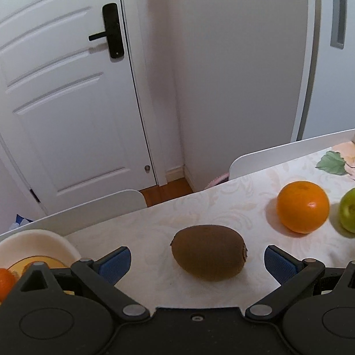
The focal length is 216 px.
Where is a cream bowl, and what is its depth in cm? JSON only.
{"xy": [42, 242], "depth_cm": 18.6}
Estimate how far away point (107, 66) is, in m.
0.77
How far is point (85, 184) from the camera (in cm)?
116.0
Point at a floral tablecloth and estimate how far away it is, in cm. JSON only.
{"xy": [223, 202], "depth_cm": 24.8}
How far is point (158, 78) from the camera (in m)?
0.91
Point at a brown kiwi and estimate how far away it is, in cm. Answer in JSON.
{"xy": [208, 252], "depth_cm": 17.2}
